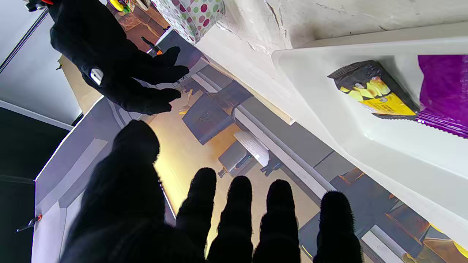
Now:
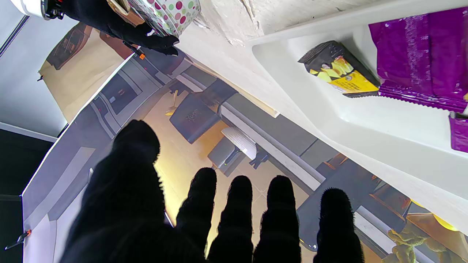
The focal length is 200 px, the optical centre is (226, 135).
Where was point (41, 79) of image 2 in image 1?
[60, 68]
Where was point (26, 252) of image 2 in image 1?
[36, 236]
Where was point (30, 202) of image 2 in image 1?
[43, 187]
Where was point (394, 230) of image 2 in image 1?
[410, 254]
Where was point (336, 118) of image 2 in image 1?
[359, 135]
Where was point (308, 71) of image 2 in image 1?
[338, 87]
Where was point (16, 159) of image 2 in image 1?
[32, 143]
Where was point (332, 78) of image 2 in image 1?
[364, 98]
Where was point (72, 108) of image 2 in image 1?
[88, 98]
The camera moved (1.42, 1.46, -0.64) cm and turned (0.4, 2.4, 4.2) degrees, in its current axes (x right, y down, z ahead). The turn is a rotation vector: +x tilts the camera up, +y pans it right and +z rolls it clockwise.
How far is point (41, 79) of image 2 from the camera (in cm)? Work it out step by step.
In image 1: (60, 68)
Lens distortion: small
With the camera's turn undone = (60, 68) rotated by (-0.4, -2.4, -4.2) degrees = (41, 80)
Parallax in y = 80 - 79 = 1 px, too small to triangulate
Depth by eye ≈ 281.5 cm
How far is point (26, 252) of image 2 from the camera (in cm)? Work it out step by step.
In image 1: (36, 236)
Lens distortion: small
With the camera's turn undone = (36, 236) rotated by (-0.4, -2.4, -4.2) degrees = (27, 257)
Parallax in y = 257 - 252 = 5 px, too small to triangulate
Depth by eye ≈ 87.4 cm
